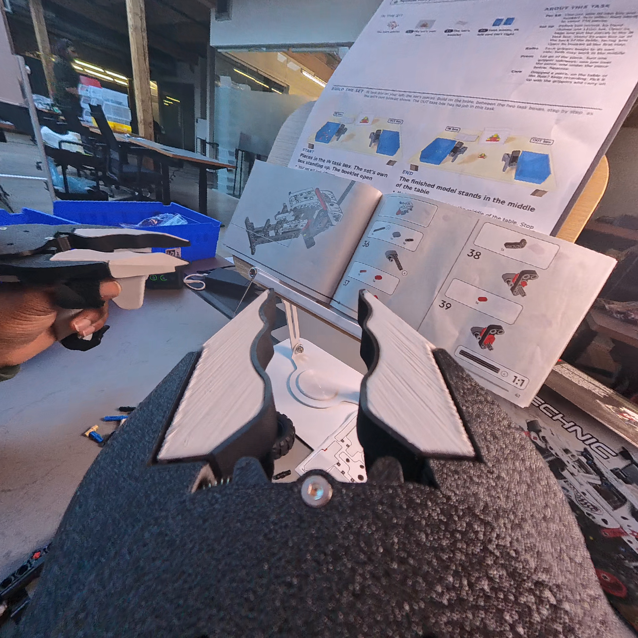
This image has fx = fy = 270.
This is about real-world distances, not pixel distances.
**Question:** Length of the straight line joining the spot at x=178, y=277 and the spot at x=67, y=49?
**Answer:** It's about 708.3 centimetres.

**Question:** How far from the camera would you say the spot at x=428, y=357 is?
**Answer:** About 9.0 centimetres.

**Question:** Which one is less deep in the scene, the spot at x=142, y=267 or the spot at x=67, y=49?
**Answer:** The spot at x=142, y=267, by the look of it.

